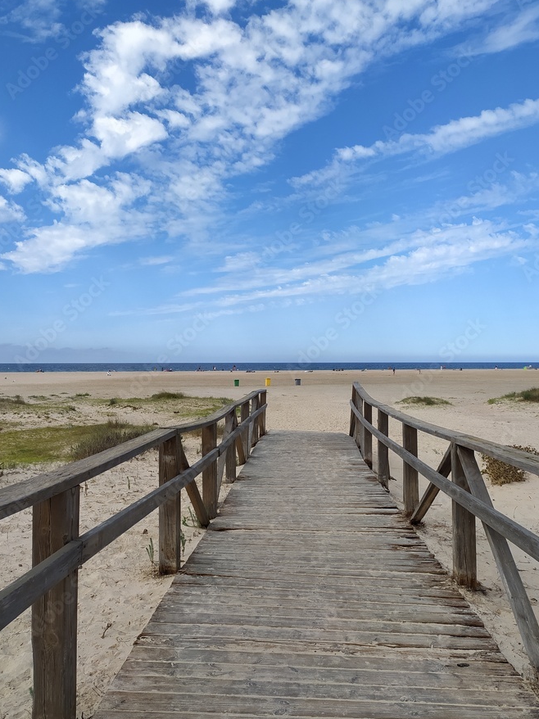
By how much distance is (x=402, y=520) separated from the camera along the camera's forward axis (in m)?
5.00

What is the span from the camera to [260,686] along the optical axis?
2.36m

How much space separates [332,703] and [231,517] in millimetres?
2955

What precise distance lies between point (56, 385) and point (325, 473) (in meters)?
35.4

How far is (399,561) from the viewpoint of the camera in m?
3.93

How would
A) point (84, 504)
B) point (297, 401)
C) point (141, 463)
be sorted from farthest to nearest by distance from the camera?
1. point (297, 401)
2. point (141, 463)
3. point (84, 504)

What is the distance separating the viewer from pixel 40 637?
199 cm

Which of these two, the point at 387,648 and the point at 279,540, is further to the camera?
the point at 279,540

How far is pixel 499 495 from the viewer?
692 centimetres

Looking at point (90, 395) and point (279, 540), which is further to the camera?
point (90, 395)

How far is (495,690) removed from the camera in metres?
2.33

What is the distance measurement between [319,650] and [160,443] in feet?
5.68

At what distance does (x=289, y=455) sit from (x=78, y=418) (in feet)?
32.1

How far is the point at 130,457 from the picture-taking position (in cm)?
297

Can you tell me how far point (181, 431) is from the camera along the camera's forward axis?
3.97 meters

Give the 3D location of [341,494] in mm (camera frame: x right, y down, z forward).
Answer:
(894, 1675, 6081)

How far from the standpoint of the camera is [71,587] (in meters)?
2.10

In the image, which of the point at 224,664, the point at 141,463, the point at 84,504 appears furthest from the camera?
the point at 141,463

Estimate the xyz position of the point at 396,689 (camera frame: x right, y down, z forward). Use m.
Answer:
(0.61, 1.57, 2.34)

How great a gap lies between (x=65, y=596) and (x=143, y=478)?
5.80 metres

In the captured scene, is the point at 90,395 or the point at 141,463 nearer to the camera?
the point at 141,463

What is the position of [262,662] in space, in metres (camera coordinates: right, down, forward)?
(-0.04, 1.58, 2.56)

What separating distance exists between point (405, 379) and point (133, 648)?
43.9 metres
